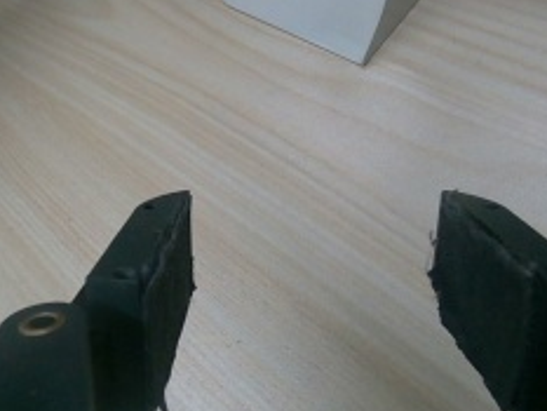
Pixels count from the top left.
Prompt: Is point (531, 346) more distant from the camera than 1 inch? Return a boolean.
Response: True

Prompt: Is the camera closer to point (167, 245) than to point (381, 325)? Return a boolean.
Response: True

Prompt: Please tell me the depth of point (55, 193) as seen from the camera. Answer in inches.
Response: 8.5 inches

Prompt: Which of point (301, 264) and point (62, 273) is the camera farther from?
Response: Point (62, 273)

Prompt: What depth would a depth sensor at the camera report for point (8, 271), in inches?
Response: 8.2 inches

